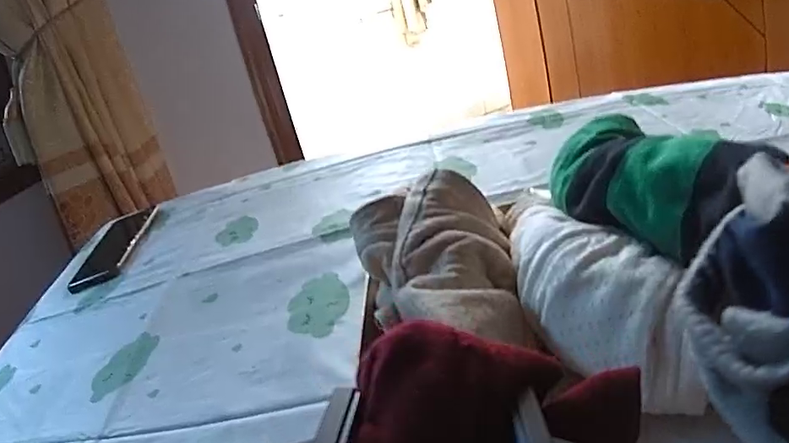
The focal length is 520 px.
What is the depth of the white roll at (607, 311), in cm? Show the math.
Real size ≈ 4.6 cm
Opposite edges: (573, 368), (646, 247)
Size in the image = √((646 - 573)² + (368 - 247)²) = 141 px
Depth = focal length × real size / size in the image = 520 × 4.6 / 141 = 17.0 cm
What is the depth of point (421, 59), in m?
1.973
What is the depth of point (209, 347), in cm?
26.1
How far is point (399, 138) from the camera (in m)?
0.504
